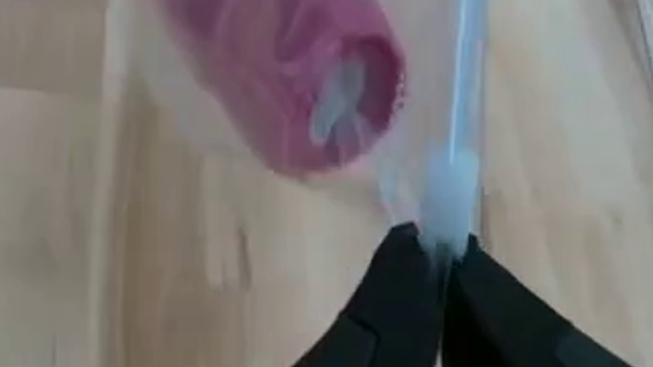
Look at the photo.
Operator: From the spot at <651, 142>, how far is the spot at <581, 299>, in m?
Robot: Around 0.128 m.
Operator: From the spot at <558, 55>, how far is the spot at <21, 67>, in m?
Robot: Around 0.285 m.
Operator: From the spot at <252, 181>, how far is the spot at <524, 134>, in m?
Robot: Around 0.155 m.
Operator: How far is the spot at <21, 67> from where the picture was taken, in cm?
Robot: Maybe 25.5 cm.
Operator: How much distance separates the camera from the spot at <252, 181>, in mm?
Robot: The camera is 274 mm from the spot at <252, 181>.
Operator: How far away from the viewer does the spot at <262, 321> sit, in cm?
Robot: Around 25.3 cm.
